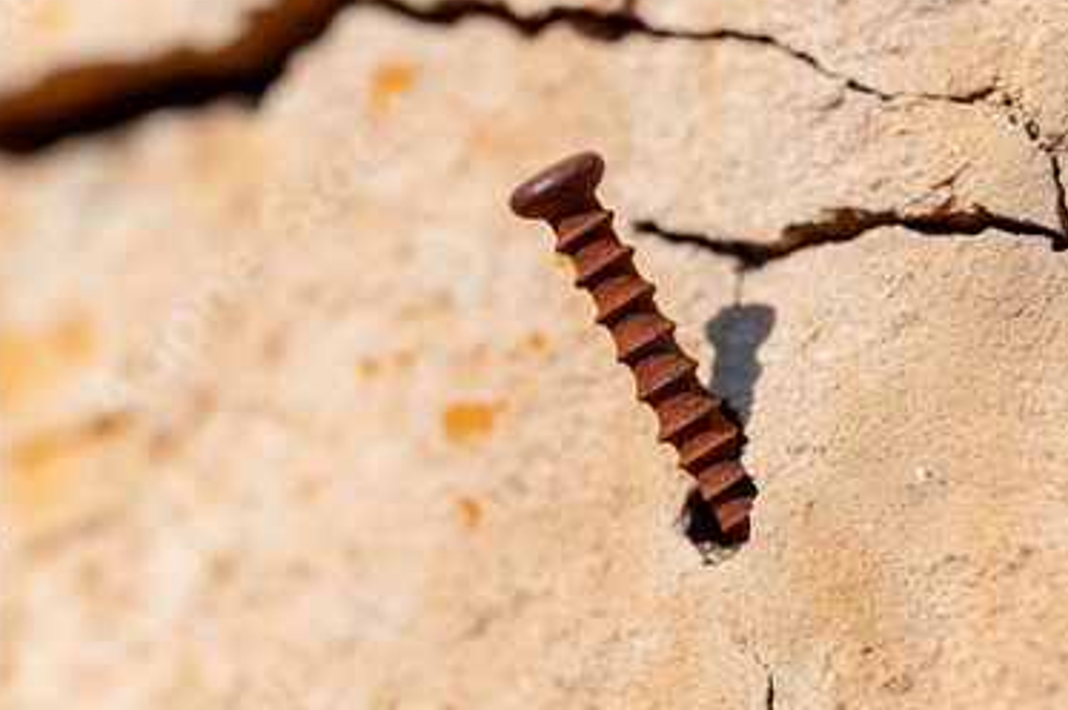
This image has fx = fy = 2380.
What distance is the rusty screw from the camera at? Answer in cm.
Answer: Roughly 20.3 centimetres.
